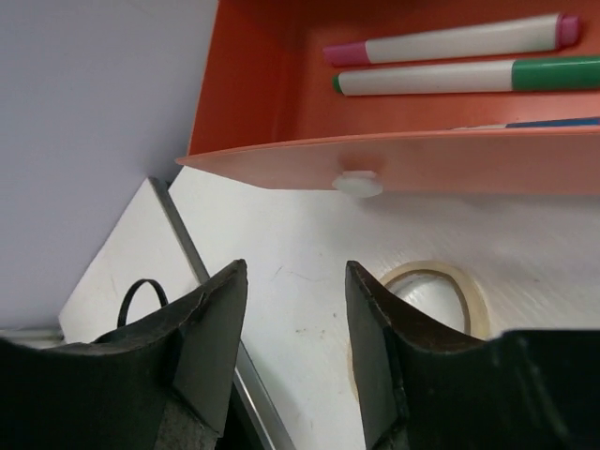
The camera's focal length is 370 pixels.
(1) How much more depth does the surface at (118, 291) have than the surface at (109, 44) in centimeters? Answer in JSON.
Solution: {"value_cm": 10.7}
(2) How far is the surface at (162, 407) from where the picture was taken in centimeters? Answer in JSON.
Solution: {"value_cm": 6.6}
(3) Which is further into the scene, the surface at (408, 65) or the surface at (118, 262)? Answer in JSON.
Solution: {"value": "surface at (118, 262)"}
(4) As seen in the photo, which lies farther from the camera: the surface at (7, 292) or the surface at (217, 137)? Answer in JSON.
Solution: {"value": "surface at (7, 292)"}
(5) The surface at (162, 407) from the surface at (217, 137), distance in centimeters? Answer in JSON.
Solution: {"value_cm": 16.4}
